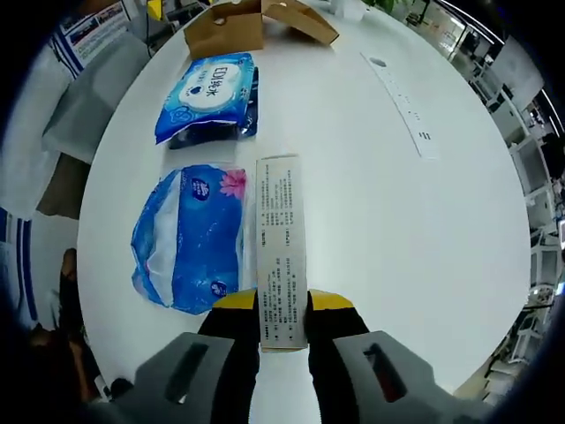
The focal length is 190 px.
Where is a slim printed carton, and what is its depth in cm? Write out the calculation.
Pixel: (282, 243)
Endpoints: (256, 253), (305, 252)
Size in pixels = √((305 - 256)² + (253 - 252)²) = 49 px
Physical size ≈ 2.7 cm
Distance from the camera = focal length · physical size / size in pixels = 190 · 2.7 / 49 = 10.5 cm
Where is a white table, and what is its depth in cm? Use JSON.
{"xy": [424, 238], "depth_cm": 17.0}
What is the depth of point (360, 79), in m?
0.246
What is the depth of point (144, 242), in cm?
11.0
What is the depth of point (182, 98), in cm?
17.3
